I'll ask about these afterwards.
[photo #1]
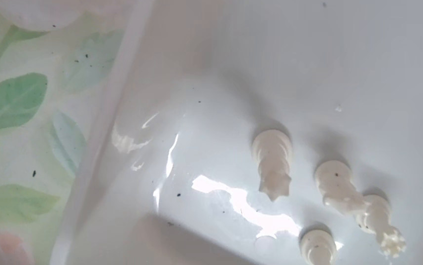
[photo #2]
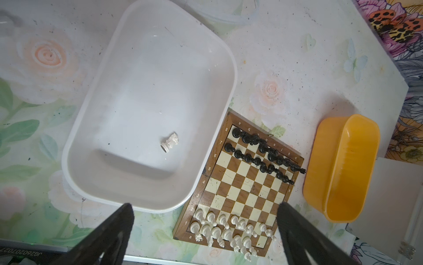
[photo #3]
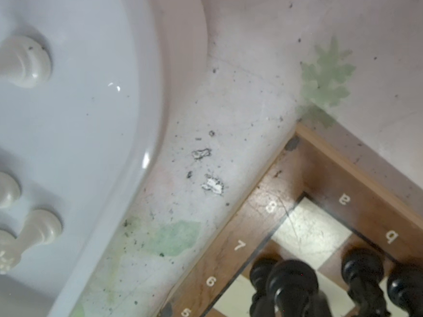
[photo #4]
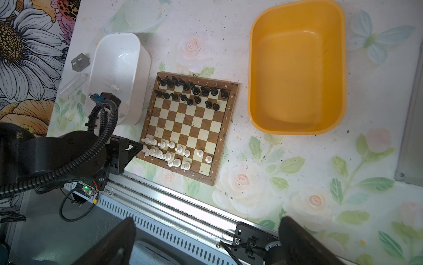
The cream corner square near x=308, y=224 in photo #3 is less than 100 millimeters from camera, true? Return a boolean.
False

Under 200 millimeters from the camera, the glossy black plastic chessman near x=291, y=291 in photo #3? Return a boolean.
True

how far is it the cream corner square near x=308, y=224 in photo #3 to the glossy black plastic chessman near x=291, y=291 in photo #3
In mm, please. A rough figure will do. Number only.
39

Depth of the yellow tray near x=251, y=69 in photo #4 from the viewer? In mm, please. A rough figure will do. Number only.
308

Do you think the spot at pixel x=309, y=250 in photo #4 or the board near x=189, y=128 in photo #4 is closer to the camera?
spot at pixel x=309, y=250 in photo #4

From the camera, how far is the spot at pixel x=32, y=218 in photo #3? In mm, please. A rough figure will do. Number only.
194

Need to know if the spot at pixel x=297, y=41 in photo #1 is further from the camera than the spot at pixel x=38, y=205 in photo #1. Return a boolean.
False

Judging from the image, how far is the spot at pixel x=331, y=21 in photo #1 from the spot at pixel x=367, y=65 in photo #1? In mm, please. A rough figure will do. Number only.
25

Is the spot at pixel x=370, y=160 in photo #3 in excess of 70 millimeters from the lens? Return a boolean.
True

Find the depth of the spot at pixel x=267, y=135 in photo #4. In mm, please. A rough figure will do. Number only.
345

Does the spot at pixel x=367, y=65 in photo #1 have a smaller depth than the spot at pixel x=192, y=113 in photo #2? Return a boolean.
True

